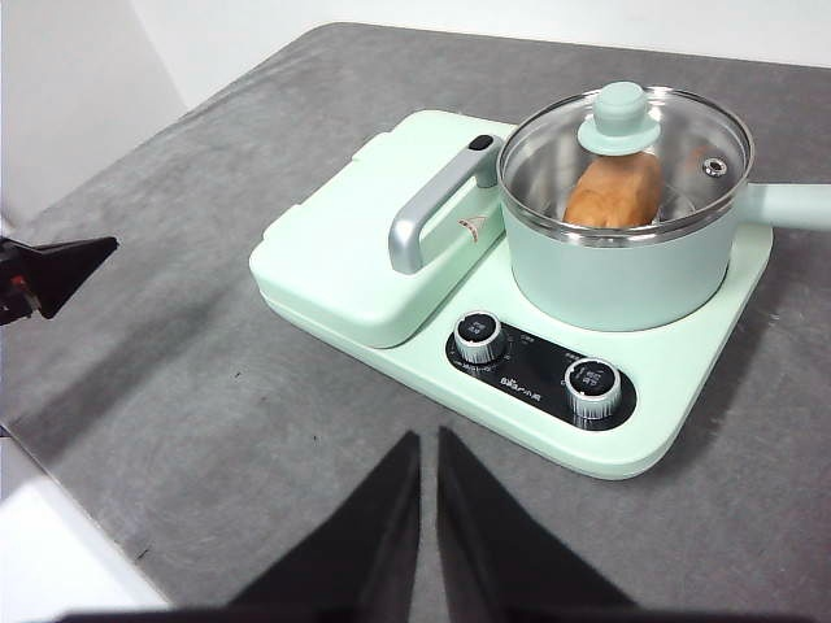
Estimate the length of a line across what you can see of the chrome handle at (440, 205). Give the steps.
Real size ≈ 12.8 cm
Opposite edges: (391, 260), (500, 139)
Size in pixels = √((500 - 391)² + (260 - 139)²) = 163 px
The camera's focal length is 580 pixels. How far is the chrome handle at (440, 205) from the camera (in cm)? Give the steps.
Distance from the camera = focal length × real size / size in pixels = 580 × 12.8 / 163 = 45.5 cm
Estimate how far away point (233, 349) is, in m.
0.542
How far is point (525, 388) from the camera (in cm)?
38.2
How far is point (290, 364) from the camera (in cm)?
51.5
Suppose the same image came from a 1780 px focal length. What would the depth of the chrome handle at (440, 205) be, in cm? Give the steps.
Distance from the camera = focal length × real size / size in pixels = 1780 × 12.8 / 163 = 139.8 cm
